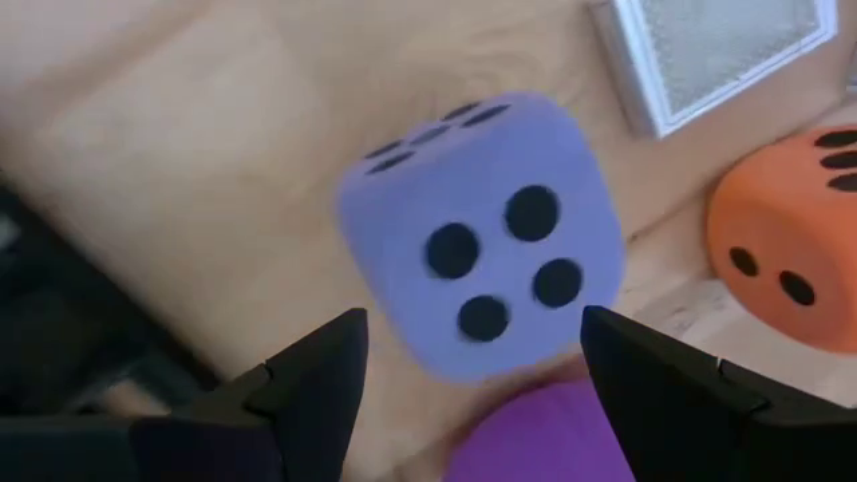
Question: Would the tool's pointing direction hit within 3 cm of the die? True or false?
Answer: true

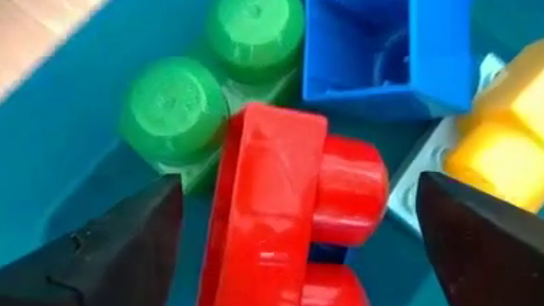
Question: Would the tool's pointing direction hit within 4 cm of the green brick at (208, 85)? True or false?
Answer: true

